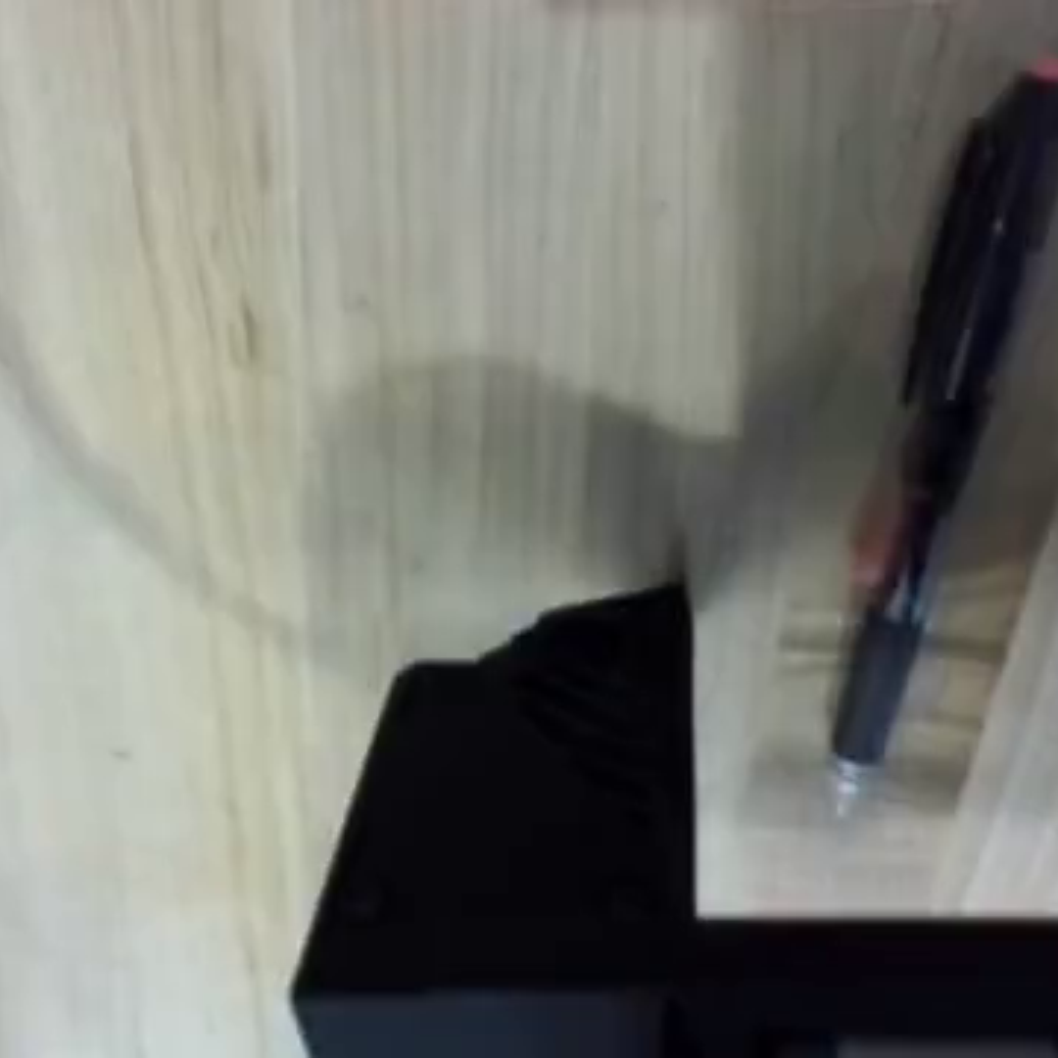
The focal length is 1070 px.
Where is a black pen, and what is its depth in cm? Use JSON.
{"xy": [950, 442], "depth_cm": 18.7}
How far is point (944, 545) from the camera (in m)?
0.20
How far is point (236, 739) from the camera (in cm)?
22.4
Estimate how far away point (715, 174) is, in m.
0.17
